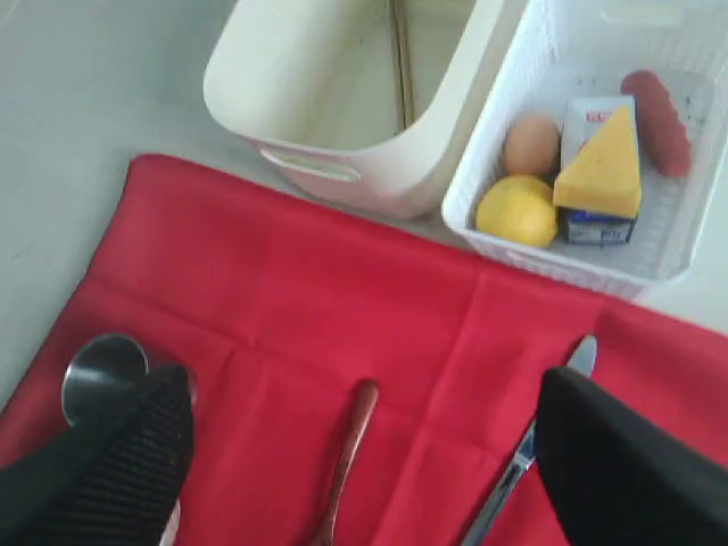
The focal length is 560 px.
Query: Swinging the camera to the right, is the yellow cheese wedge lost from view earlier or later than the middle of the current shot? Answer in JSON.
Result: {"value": "later"}
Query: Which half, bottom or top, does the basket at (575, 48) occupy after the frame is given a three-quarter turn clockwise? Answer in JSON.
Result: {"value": "top"}
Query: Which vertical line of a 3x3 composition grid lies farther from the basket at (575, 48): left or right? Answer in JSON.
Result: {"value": "left"}
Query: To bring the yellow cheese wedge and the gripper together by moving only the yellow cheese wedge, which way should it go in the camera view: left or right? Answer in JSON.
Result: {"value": "left"}
